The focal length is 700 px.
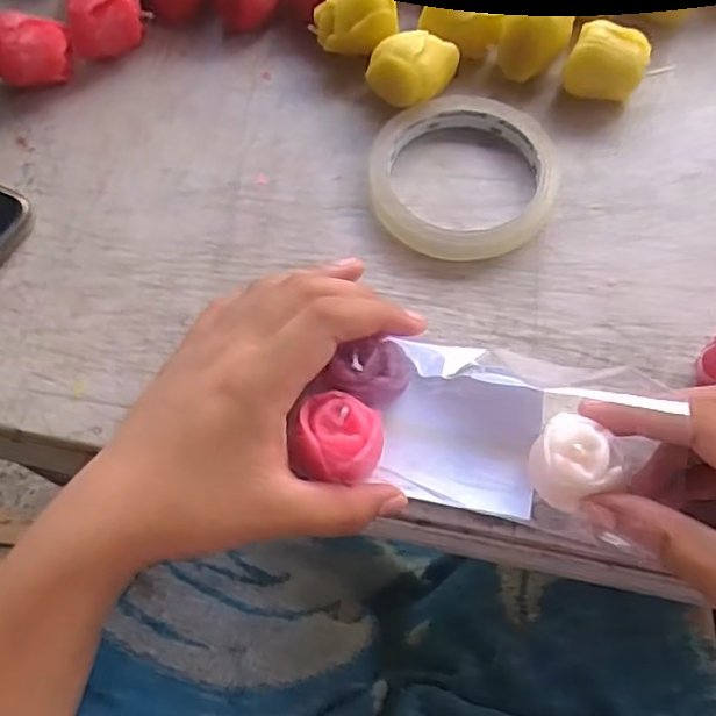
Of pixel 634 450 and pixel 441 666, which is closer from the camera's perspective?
pixel 634 450

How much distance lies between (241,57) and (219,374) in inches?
8.88

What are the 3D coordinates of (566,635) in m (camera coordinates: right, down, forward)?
(0.128, 0.170, 0.429)

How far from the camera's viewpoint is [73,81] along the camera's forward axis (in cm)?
39.7

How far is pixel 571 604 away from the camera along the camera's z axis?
44.4 cm

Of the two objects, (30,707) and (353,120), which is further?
(353,120)

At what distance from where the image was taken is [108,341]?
32.6 cm

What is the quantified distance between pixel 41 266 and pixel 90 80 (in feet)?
0.415

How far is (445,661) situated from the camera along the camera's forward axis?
0.455 m

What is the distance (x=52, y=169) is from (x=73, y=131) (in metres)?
0.027

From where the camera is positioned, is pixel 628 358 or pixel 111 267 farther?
pixel 111 267

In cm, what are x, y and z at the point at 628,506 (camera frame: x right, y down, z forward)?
(9.7, 5.3, 25.2)

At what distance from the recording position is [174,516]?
24.4 centimetres

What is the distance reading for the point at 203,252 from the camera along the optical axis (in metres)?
0.344

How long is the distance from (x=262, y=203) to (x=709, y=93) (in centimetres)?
24.8

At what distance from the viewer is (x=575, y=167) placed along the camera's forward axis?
1.164 feet

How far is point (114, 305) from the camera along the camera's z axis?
33.6 cm

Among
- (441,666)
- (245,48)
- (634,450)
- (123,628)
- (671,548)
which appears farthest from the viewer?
(441,666)

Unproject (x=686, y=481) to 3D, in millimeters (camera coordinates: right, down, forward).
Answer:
(136, 51, 288)

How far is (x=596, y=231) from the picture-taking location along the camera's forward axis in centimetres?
33.9

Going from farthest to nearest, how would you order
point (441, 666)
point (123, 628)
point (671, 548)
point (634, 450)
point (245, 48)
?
point (441, 666), point (245, 48), point (123, 628), point (634, 450), point (671, 548)

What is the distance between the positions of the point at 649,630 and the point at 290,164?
0.350m

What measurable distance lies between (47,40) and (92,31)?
2.4 cm
